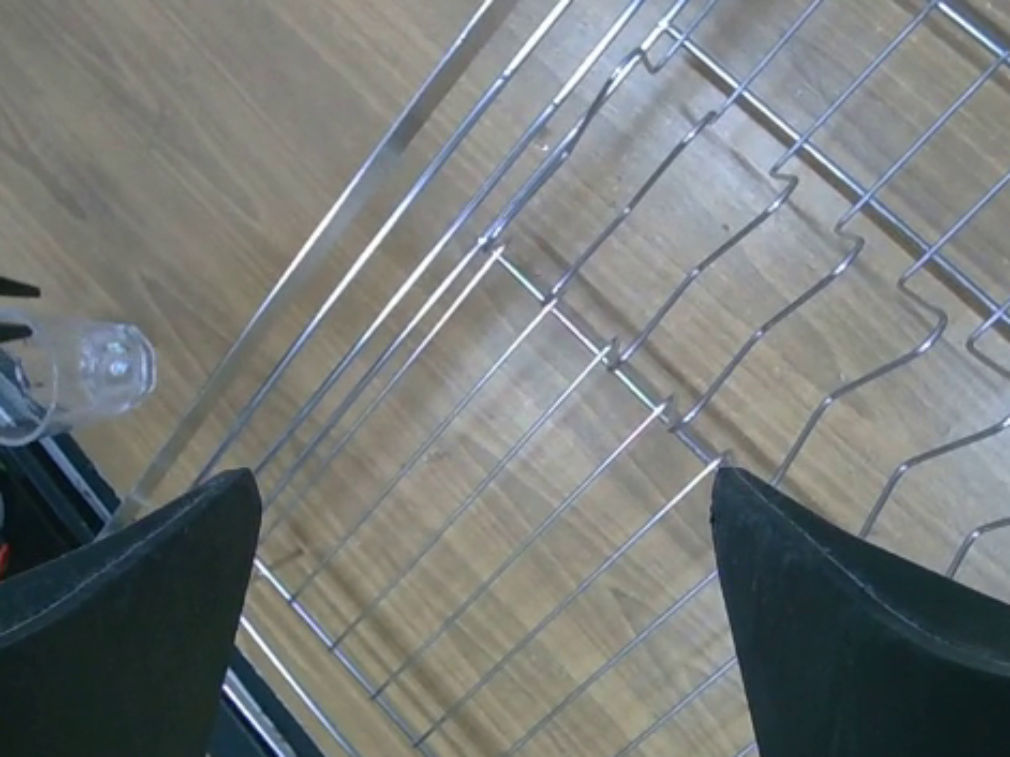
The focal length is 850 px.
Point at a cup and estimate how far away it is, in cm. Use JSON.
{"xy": [73, 374], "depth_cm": 42.3}
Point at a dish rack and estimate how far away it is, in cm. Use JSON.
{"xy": [751, 206], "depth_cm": 33.7}
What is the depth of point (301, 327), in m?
0.42
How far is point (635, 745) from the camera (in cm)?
37.4
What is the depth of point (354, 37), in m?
0.39
